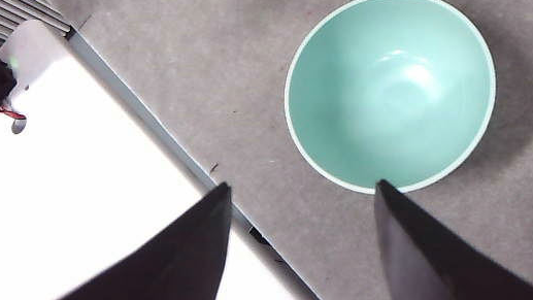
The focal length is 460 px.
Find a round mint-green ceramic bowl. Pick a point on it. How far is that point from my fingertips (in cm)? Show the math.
Where the fingertips would meet: pixel (304, 196), depth ≈ 12.3 cm
Round mint-green ceramic bowl: pixel (391, 90), depth ≈ 31.7 cm
Forward = object depth - fingertip depth = 31.7 - 12.3 = 19.4 cm
Right of the fingertips ≈ 6.1 cm
Down from the fingertips ≈ -2.6 cm
Total distance = sqrt(forward^2 + right^2 + down^2) = sqrt(19.4^2 + 6.1^2 + (-2.6)^2) = 20.5 cm
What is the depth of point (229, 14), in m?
0.392
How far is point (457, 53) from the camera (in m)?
0.285
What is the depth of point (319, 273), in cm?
29.8
